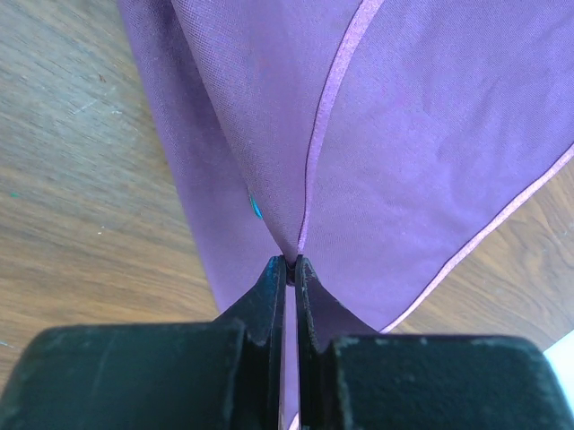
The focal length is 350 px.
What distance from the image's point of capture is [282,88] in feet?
0.482

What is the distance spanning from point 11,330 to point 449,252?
10.57 inches

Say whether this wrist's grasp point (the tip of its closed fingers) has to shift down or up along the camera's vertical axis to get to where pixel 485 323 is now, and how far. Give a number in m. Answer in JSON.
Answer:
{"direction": "down", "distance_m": 0.078}

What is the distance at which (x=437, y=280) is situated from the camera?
26.1cm

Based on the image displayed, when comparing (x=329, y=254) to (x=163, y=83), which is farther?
(x=329, y=254)

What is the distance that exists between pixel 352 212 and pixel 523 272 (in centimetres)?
19.0

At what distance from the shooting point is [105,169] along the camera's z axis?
5.92 inches

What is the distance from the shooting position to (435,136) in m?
0.189

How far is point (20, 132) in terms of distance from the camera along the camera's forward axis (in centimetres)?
13.4

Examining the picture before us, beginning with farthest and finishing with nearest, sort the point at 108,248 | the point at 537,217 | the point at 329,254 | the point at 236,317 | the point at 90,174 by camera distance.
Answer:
the point at 537,217
the point at 329,254
the point at 108,248
the point at 90,174
the point at 236,317

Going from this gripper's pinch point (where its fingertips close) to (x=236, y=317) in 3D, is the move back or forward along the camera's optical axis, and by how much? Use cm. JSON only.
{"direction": "back", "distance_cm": 6.8}

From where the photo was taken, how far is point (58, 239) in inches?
6.38

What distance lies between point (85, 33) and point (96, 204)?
7.0cm

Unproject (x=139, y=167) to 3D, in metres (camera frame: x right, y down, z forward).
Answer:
(-0.068, -0.024, 0.154)

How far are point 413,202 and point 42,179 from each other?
18.9 cm

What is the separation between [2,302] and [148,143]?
0.112 meters

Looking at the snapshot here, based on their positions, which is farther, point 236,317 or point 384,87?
point 384,87

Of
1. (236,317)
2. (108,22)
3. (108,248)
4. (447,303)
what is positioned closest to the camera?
(236,317)

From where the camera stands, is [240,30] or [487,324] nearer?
[240,30]

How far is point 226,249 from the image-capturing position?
0.188 m

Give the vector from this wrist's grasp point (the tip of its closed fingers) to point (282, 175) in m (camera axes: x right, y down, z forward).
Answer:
(-0.004, -0.039, 0.013)

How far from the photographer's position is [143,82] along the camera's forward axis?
0.135 metres

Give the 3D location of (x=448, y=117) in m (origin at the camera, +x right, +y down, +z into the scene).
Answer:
(0.082, -0.054, 0.185)

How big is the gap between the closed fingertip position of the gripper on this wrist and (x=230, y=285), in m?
0.066

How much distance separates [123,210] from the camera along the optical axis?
0.163 metres

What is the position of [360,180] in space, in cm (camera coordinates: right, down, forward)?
(3.6, -2.2, 19.2)

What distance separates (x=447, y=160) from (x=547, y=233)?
138 millimetres
